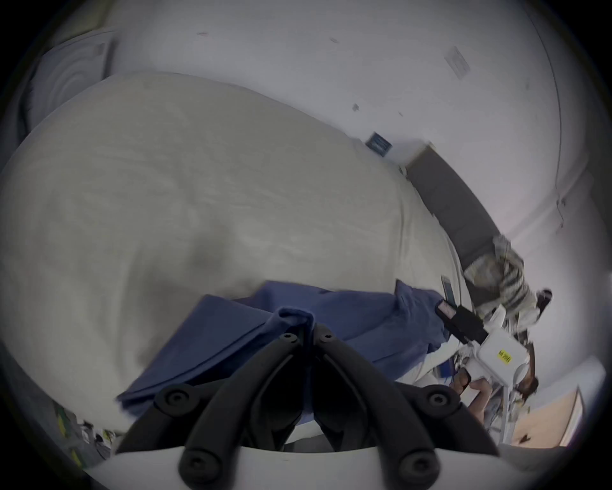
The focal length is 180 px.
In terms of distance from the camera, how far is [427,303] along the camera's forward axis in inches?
13.92

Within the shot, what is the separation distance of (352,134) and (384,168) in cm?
34.9

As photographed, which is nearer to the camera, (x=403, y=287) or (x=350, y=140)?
(x=403, y=287)

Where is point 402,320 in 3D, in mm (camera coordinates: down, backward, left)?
(139, -291, -179)

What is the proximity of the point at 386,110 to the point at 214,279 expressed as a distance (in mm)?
1269

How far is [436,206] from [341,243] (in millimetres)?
908

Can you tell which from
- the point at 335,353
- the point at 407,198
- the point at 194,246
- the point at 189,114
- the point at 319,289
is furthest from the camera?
the point at 407,198

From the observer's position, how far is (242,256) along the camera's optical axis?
0.234 meters

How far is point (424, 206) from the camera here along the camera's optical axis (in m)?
0.844

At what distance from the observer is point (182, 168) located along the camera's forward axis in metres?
0.244

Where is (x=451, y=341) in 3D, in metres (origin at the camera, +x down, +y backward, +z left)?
(0.305, -0.402, -0.460)

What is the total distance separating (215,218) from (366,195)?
1.474 ft

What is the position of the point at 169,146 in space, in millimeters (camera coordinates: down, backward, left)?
(-190, -249, 262)

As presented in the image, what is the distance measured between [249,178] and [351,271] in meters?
0.257

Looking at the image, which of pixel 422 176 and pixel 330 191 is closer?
pixel 330 191

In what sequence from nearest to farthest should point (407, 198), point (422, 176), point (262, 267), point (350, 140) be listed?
point (262, 267)
point (407, 198)
point (350, 140)
point (422, 176)

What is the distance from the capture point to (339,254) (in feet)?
1.100

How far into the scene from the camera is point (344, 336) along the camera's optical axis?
0.742 ft

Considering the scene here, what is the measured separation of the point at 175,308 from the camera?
0.515ft

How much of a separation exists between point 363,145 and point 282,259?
101.0 cm

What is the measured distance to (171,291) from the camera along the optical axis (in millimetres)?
164

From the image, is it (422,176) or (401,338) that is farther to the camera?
(422,176)

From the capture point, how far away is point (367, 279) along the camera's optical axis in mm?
340
